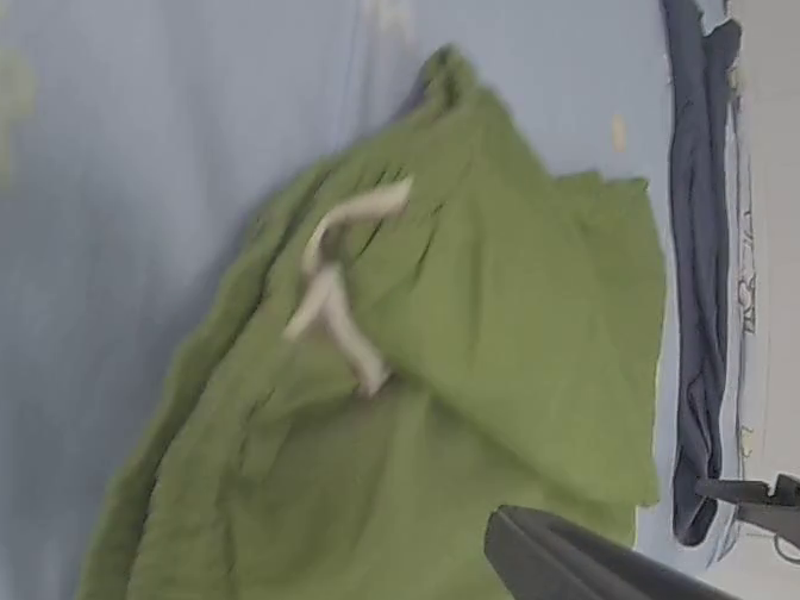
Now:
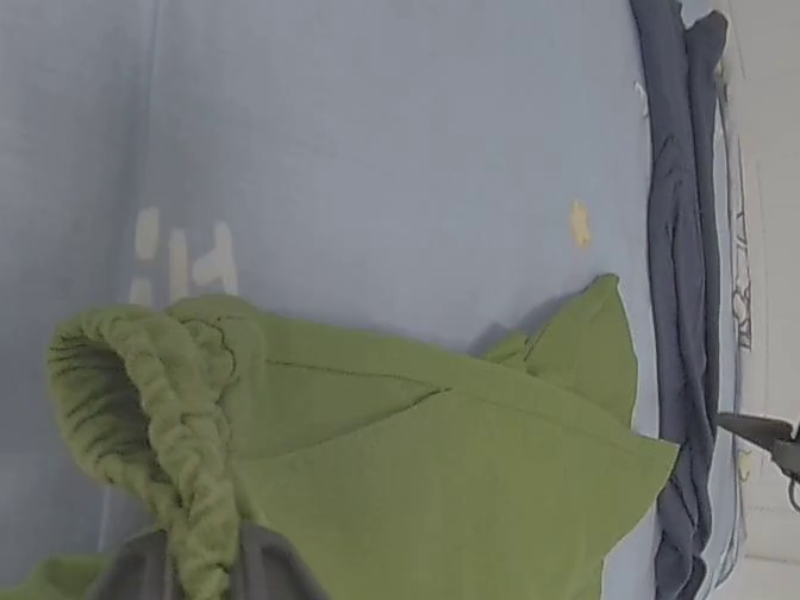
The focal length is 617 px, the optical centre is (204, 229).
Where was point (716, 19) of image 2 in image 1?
[731, 26]
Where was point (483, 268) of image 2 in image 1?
[554, 113]
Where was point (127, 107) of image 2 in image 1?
out of view
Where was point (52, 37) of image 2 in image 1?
out of view
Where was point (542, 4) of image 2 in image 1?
out of view
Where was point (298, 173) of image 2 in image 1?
out of view
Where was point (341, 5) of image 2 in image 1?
out of view
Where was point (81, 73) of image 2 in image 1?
out of view
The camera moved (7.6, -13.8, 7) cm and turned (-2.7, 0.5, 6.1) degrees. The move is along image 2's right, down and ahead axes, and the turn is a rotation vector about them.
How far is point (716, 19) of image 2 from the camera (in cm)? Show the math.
Same point in image 1: (731, 26)
Lens distortion: too large to triangulate
Estimated depth ≈ 61.1 cm
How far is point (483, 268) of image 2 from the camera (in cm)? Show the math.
Same point in image 1: (554, 113)
Lens distortion: too large to triangulate
Estimated depth ≈ 29.8 cm
